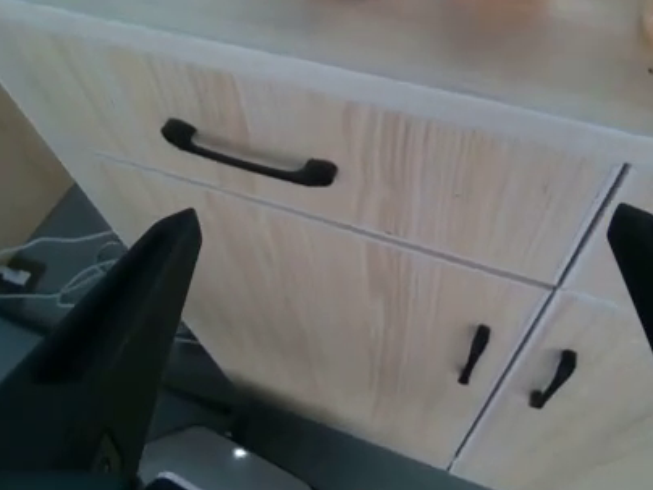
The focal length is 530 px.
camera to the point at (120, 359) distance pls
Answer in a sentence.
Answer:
The distance between the camera and the point at (120, 359) comes out to 8.4cm.
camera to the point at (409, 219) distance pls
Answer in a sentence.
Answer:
The distance between the camera and the point at (409, 219) comes out to 38.5cm.
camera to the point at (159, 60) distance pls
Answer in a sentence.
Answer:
The distance between the camera and the point at (159, 60) comes out to 33.2cm.
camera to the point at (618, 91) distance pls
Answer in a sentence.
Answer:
The distance between the camera and the point at (618, 91) comes out to 26.4cm.
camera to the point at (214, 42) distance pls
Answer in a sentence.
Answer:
The distance between the camera and the point at (214, 42) comes out to 30.6cm.
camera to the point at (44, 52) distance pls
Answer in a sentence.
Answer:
The distance between the camera and the point at (44, 52) comes out to 37.2cm.
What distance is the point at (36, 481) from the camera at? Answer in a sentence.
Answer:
The point at (36, 481) sits 6.3cm from the camera.
